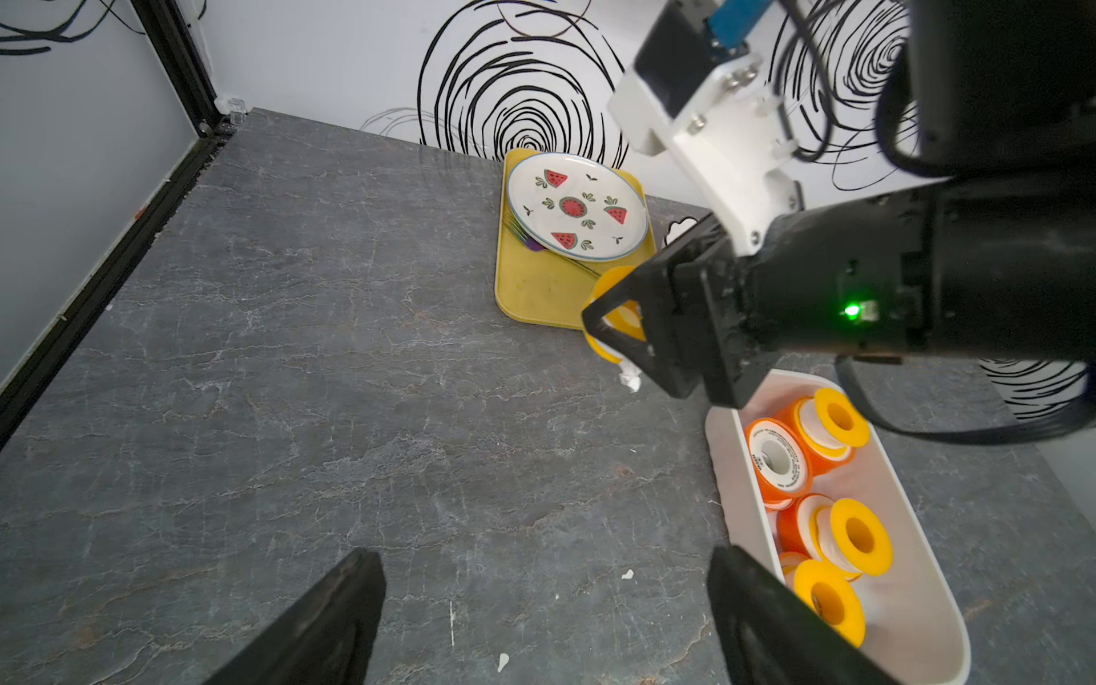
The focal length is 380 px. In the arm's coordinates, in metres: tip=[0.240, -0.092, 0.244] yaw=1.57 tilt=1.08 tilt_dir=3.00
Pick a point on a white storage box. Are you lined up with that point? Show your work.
White storage box: pixel (919, 643)
Spot straight below the gripper: (465, 603)
Gap right in the picture ~ 0.368 m
Gap up in the picture ~ -0.027 m
Picture right, in the arm's axes = (cos(yaw), sin(yaw)) = (cos(1.57), sin(1.57)) = (0.001, 1.000)
Picture up, in the arm's axes = (-sin(yaw), cos(yaw)) = (-1.000, 0.001)
Move = gap right * picture right + gap up * picture up = 0.368 * (0.001, 1.000) + (-0.027) * (-1.000, 0.001) = (0.027, 0.368) m
Goal = tip + move = (0.240, -0.092) + (0.027, 0.368) = (0.267, 0.276) m
Length of the move = sqrt(0.027**2 + 0.368**2) = 0.369 m
Lined up (within 0.02 m)? 0.369 >= 0.02, so no
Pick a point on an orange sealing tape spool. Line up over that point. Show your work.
Orange sealing tape spool: pixel (782, 469)
Spot straight below the gripper: (465, 603)
Gap right in the picture ~ 0.279 m
Gap up in the picture ~ 0.099 m
Picture right, in the arm's axes = (cos(yaw), sin(yaw)) = (cos(1.57), sin(1.57)) = (0.001, 1.000)
Picture up, in the arm's axes = (-sin(yaw), cos(yaw)) = (-1.000, 0.001)
Move = gap right * picture right + gap up * picture up = 0.279 * (0.001, 1.000) + 0.099 * (-1.000, 0.001) = (-0.099, 0.279) m
Goal = tip + move = (0.240, -0.092) + (-0.099, 0.279) = (0.141, 0.187) m
Length of the move = sqrt((-0.099)**2 + 0.279**2) = 0.296 m
Lined up before moving (within 0.02 m)? 0.296 >= 0.02, so no
